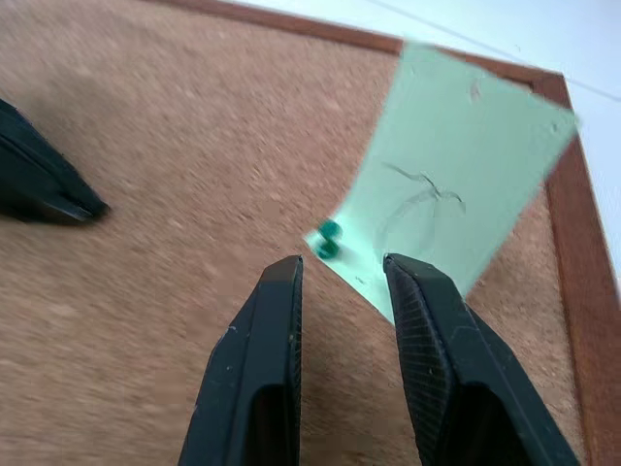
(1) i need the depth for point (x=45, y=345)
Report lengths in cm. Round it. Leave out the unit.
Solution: 10
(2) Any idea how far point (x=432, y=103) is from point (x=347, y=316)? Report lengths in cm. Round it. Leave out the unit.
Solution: 7
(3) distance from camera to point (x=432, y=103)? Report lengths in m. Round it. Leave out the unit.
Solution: 0.12
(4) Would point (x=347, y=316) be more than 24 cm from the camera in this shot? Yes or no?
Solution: No.
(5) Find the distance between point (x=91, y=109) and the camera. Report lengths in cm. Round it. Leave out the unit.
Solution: 16
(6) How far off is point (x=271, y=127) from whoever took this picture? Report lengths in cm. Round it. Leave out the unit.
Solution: 17
